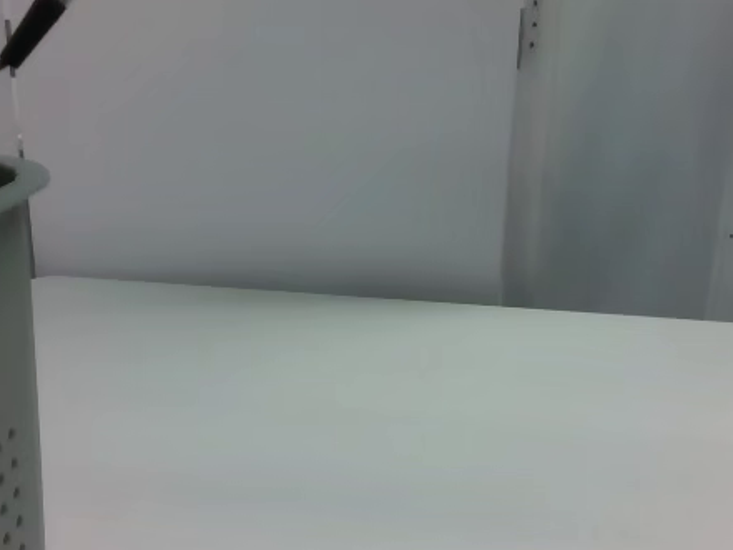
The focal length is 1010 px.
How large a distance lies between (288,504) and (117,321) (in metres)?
0.289

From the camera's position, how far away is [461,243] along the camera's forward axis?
80.6cm

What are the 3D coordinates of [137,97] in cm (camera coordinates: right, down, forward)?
(-17.9, -13.9, 79.1)

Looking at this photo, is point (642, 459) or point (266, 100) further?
point (266, 100)

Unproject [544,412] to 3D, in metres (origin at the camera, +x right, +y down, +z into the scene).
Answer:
(0.103, 0.081, 0.598)

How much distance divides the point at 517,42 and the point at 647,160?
0.185 metres

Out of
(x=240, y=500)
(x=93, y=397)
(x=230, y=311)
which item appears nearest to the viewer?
(x=240, y=500)

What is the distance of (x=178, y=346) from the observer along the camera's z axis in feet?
2.241

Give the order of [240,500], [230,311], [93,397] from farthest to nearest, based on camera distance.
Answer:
[230,311] → [93,397] → [240,500]

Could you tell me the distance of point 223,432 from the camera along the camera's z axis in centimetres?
56.1

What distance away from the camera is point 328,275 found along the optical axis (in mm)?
821

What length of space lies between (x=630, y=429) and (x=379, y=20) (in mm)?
358

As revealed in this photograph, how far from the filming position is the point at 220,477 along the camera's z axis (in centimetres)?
51.1

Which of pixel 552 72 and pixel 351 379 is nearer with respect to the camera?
pixel 351 379

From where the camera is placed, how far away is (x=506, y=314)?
76.0 centimetres

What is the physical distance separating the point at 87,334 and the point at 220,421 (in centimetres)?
17.3

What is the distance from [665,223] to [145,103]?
0.461m

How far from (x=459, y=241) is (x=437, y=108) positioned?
0.105 meters

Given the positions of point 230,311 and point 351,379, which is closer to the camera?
point 351,379

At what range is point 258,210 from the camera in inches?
31.90

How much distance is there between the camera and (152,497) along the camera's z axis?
49.0 cm

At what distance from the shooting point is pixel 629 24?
0.825 m

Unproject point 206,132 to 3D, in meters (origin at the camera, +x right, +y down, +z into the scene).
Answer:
(-0.125, -0.112, 0.795)
